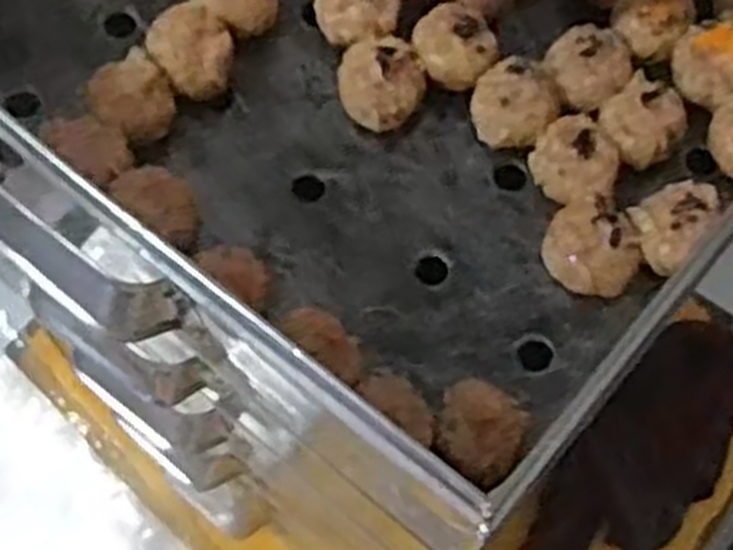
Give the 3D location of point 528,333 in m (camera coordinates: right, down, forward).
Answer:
(0.074, 0.027, 0.474)

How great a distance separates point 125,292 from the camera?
16.22 inches

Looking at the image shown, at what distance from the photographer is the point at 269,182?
0.507 m

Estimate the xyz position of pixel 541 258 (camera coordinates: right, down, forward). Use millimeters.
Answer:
(82, -7, 486)

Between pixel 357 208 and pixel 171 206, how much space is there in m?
0.089

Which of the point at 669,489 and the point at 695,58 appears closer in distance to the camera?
the point at 695,58

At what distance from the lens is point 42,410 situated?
886 millimetres

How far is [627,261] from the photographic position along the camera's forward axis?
1.536 feet

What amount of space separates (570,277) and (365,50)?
14.3 centimetres

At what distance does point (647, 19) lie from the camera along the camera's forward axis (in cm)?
52.0

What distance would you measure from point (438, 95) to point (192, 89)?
11.8 cm

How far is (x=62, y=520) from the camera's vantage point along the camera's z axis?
0.840 metres

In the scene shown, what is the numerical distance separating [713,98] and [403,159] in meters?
0.151

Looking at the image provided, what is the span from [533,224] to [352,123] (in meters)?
0.100

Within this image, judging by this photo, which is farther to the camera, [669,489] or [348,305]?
[669,489]

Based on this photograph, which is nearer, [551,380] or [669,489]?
[551,380]

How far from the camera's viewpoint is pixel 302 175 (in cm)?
50.9

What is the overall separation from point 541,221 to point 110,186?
19.7cm

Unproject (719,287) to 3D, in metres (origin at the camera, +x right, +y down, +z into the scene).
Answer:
(0.577, 0.021, 1.697)

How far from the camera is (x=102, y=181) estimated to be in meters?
0.469

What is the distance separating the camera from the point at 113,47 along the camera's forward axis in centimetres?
53.5
